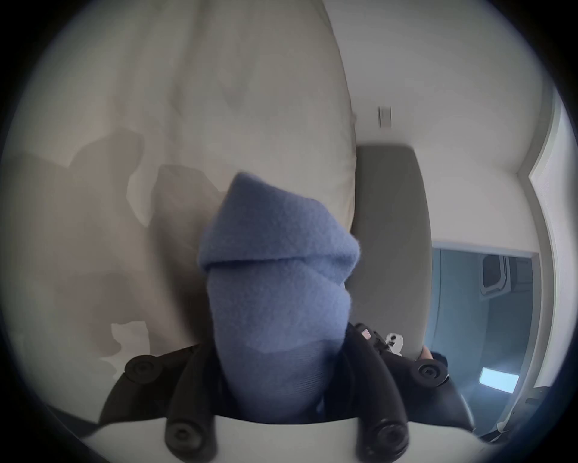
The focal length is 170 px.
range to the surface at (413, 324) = 602 mm
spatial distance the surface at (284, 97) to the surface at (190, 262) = 282 mm
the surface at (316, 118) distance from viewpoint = 375 mm
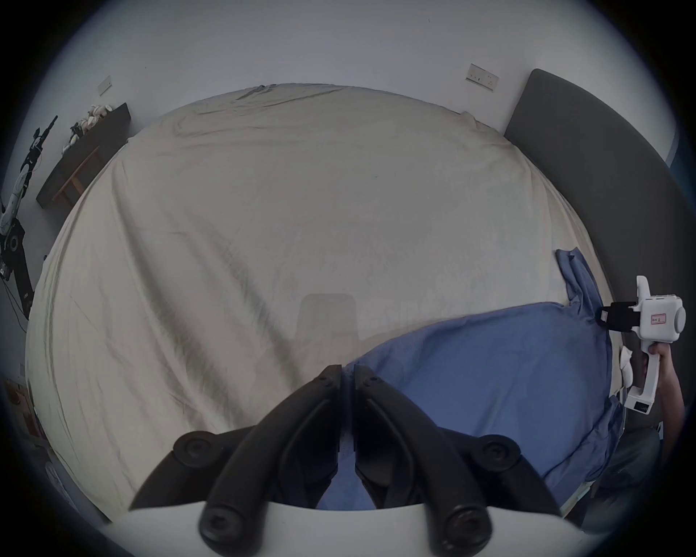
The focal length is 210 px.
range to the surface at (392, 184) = 299 mm
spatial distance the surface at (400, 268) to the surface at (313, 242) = 103 mm
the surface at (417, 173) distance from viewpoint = 325 mm
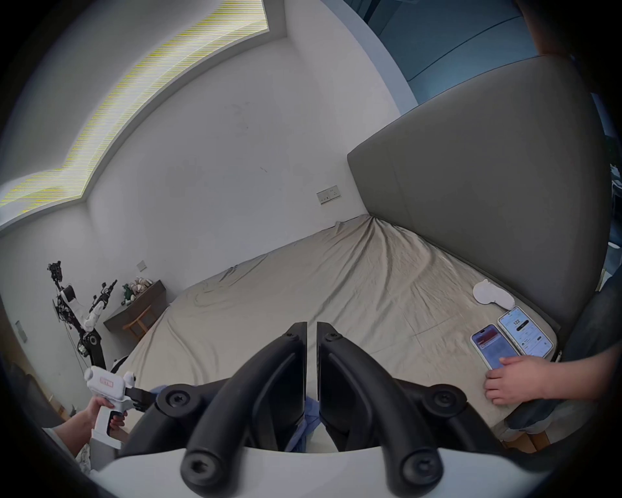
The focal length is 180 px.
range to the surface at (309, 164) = 1357 mm
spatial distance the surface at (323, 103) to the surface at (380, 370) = 1660 mm
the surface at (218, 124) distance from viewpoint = 1188 mm
